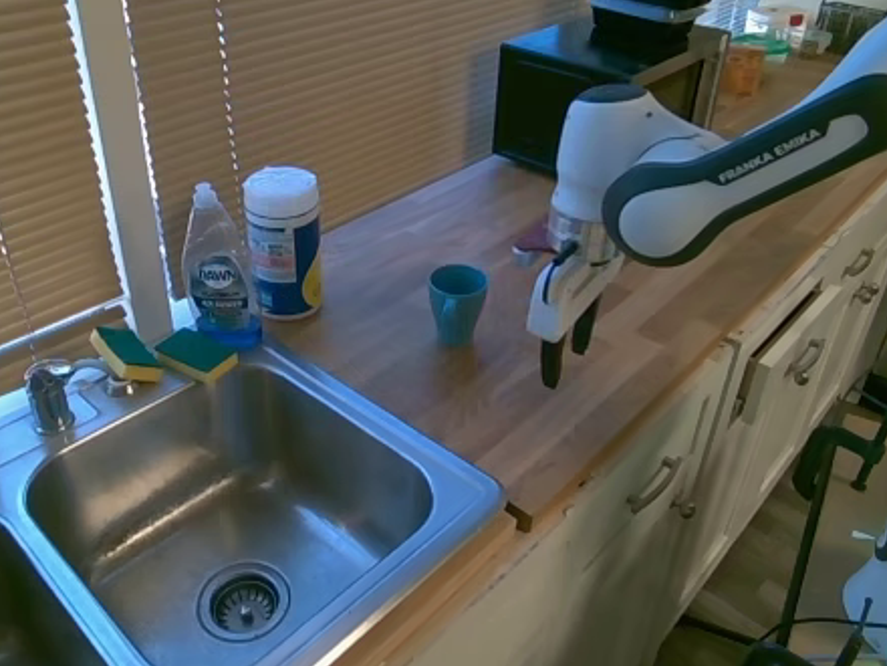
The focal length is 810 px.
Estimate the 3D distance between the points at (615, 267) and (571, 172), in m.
0.192
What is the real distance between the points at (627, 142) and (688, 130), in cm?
5.8
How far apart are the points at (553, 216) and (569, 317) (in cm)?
11.2
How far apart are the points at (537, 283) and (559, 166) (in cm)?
12.6
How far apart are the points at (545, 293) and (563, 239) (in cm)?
7.0
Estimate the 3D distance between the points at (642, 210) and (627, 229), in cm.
2.2
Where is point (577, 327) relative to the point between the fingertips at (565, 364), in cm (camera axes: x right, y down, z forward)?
1.9, -4.3, 1.5
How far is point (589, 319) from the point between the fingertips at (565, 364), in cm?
6.2
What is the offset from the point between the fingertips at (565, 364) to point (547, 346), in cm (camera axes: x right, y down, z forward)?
-3.9, -2.9, -6.7
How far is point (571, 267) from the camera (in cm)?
86.6
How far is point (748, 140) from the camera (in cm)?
67.8
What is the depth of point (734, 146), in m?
0.686
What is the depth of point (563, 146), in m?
0.846
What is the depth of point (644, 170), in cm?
73.2
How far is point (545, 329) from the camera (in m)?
0.870
